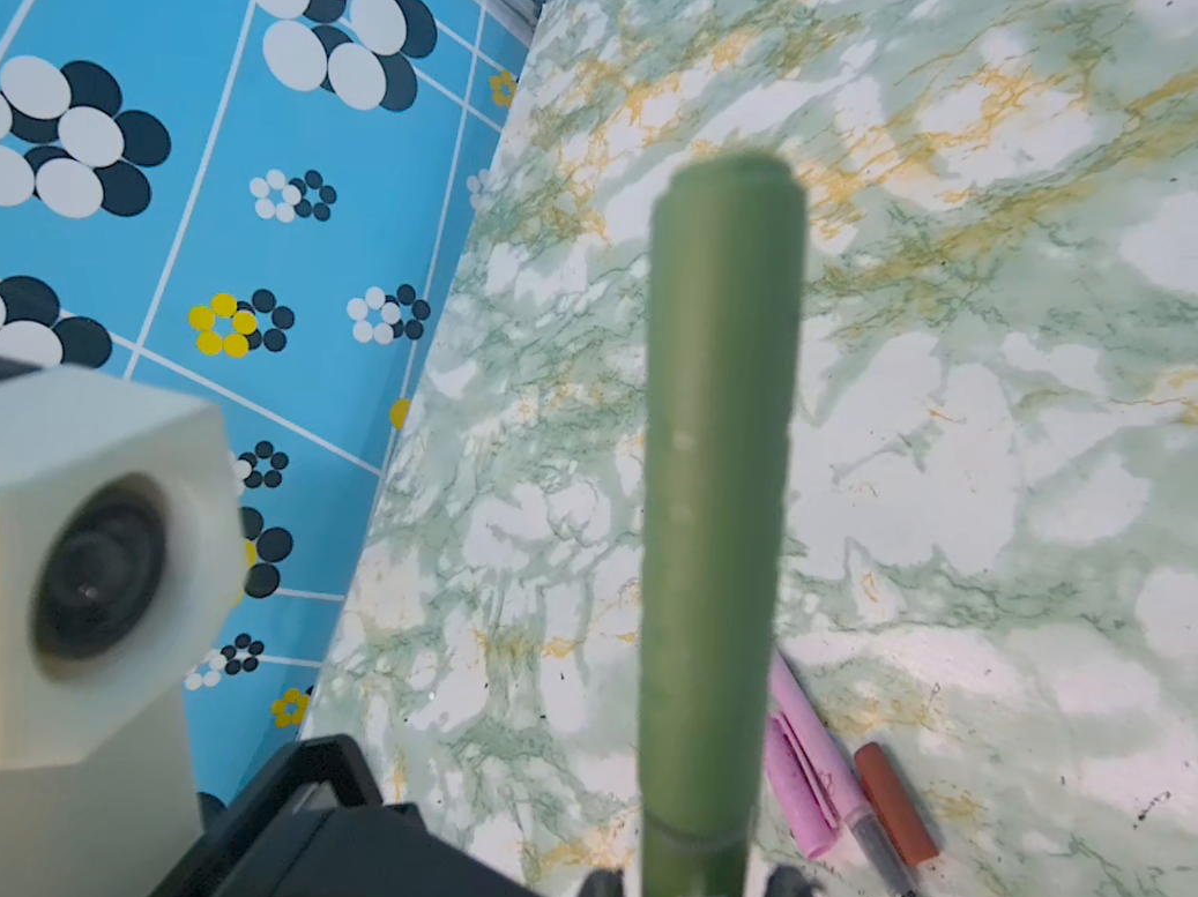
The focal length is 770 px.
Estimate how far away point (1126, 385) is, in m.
0.27
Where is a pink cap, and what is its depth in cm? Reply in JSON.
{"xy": [805, 764], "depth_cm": 30.8}
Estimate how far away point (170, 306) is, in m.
0.57
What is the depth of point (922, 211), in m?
0.35
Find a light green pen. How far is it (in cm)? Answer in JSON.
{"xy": [729, 211], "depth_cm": 5.6}
